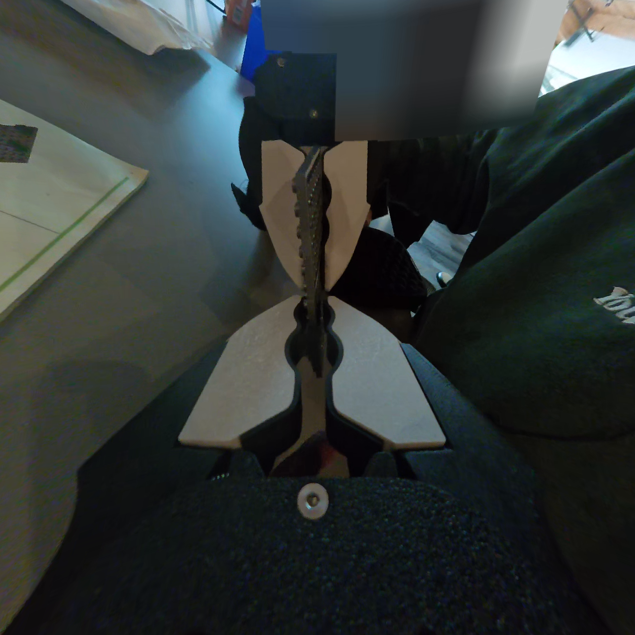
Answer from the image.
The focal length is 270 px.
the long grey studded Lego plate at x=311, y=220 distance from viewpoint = 3.9 in
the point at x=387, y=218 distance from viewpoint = 18.6 in
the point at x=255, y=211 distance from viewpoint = 10.3 in
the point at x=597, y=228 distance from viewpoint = 7.9 in
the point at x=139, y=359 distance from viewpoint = 6.4 in
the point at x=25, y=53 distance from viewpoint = 9.4 in
